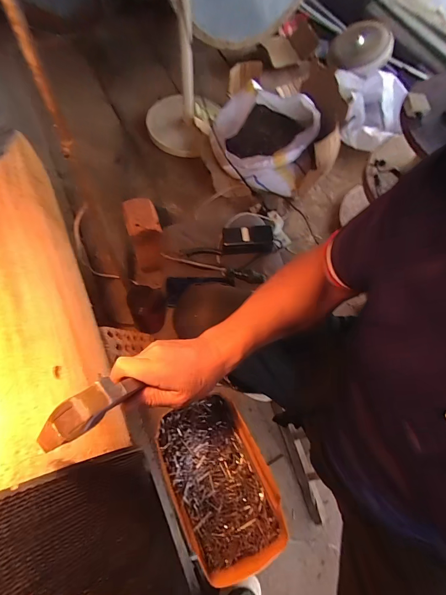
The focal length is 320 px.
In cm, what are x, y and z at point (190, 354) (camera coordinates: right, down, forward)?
(-3.8, 6.6, 36.7)

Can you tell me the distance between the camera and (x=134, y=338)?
79.2cm

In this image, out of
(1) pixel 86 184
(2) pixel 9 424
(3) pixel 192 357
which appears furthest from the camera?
(1) pixel 86 184

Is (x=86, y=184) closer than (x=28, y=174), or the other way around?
(x=28, y=174)

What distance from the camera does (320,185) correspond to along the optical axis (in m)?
1.161

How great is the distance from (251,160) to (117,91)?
755mm

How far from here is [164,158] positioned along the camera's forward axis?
120.3 centimetres

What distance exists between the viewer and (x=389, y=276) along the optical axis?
305mm

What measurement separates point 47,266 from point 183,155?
927mm

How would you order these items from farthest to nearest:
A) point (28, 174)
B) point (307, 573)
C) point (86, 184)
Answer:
point (86, 184) → point (307, 573) → point (28, 174)

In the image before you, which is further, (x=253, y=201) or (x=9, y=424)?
(x=253, y=201)

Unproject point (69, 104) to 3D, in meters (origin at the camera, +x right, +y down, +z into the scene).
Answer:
(-0.614, -0.775, 1.272)

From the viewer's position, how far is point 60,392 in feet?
1.111

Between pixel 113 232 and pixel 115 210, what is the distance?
0.077 meters

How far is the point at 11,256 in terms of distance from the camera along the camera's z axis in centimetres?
38.3

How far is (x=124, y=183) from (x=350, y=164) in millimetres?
834

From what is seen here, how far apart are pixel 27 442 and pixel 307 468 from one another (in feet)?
2.329

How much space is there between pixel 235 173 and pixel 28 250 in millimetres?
887

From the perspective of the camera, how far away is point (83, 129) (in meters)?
1.351

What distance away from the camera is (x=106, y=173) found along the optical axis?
117.7cm

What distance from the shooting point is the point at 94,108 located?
4.378ft

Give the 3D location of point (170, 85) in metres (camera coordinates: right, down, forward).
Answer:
(-0.216, -0.877, 1.315)

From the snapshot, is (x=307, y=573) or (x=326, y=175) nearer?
(x=307, y=573)
